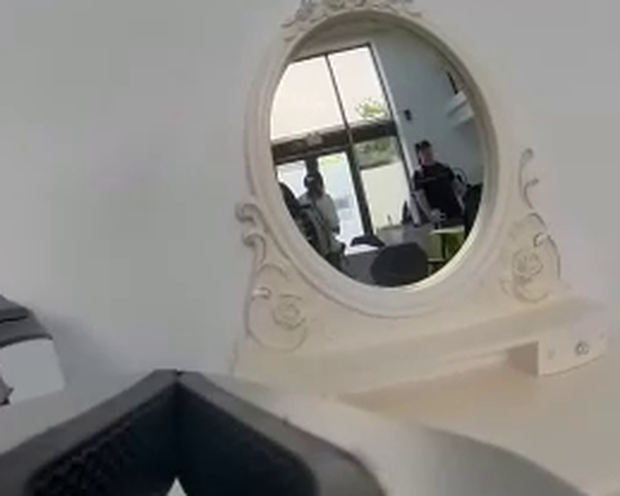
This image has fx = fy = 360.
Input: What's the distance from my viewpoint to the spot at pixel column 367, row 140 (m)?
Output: It's 0.773 metres away.
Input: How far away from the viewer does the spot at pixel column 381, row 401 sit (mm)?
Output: It's about 703 millimetres away.
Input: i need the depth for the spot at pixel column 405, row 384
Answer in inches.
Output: It's about 28.1 inches away.
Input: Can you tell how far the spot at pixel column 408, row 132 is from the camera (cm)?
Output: The depth is 78.2 centimetres.
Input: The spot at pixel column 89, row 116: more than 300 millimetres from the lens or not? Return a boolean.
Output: true
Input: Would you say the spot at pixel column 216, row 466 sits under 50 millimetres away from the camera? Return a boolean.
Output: false
